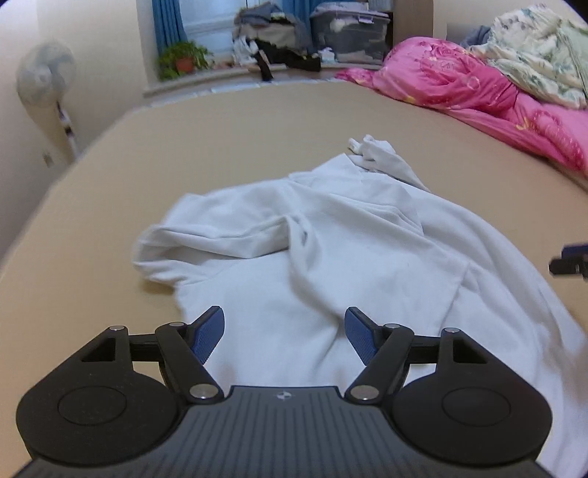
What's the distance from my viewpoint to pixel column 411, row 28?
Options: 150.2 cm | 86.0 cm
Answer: 150.2 cm
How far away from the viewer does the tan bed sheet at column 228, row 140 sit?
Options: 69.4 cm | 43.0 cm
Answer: 69.4 cm
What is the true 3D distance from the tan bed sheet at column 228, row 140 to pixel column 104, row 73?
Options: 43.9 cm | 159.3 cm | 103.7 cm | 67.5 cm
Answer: 159.3 cm
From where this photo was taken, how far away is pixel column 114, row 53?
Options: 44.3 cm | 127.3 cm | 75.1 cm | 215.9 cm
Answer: 127.3 cm
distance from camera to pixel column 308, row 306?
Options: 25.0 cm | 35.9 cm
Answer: 25.0 cm
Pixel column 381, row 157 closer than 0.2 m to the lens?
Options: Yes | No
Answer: No
